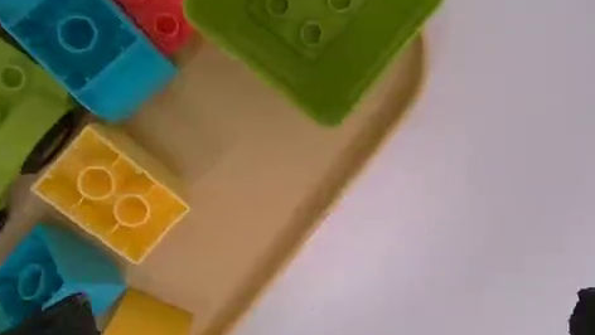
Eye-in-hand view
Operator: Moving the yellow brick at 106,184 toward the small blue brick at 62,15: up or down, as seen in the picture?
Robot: up
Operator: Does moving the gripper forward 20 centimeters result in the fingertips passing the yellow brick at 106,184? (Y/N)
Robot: Y
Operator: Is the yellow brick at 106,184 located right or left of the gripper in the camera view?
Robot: left
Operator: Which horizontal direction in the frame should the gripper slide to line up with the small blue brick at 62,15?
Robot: left
